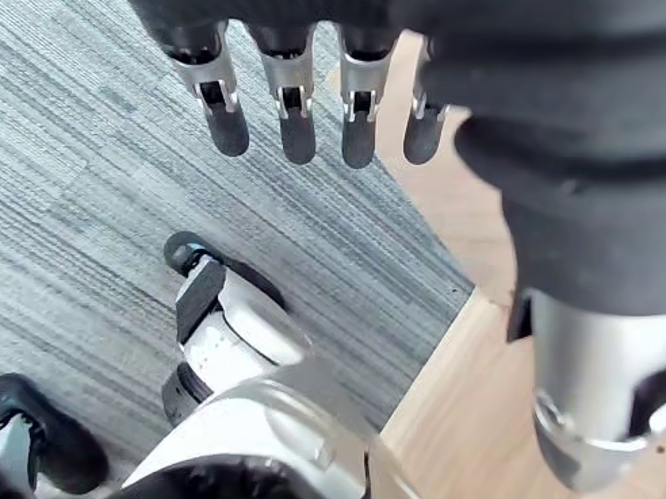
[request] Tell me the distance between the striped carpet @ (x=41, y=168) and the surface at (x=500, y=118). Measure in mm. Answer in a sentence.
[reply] I'd say 622 millimetres.
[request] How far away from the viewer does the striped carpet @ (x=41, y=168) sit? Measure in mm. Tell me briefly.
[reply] Roughly 526 millimetres from the viewpoint.
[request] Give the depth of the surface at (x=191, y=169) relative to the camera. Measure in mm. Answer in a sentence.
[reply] That's 569 millimetres.
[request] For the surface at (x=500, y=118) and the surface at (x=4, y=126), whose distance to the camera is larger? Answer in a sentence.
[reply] The surface at (x=4, y=126) lies farther out.
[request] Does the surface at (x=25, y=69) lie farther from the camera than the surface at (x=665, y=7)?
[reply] Yes
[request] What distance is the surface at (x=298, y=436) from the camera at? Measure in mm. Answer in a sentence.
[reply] That's 211 millimetres.
